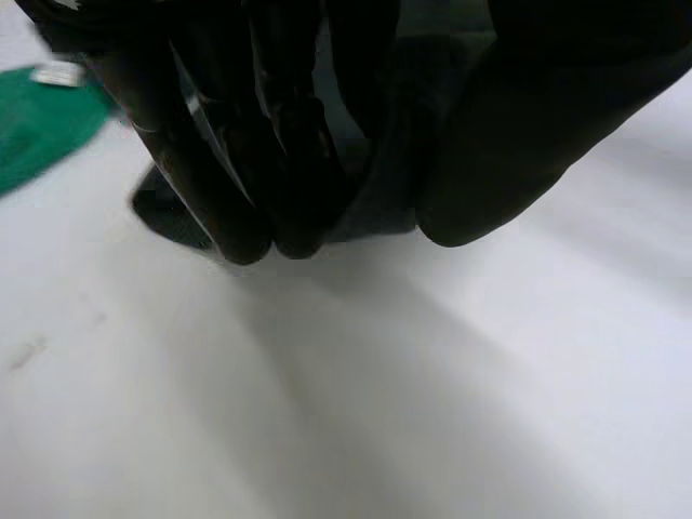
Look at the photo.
| point [275, 265] depth (from camera) | 252 millimetres |
| point [91, 96] range from camera | 372 millimetres |
| point [101, 107] depth estimate | 363 millimetres |
| line length point [101, 107] to point [91, 96] | 21 millimetres |
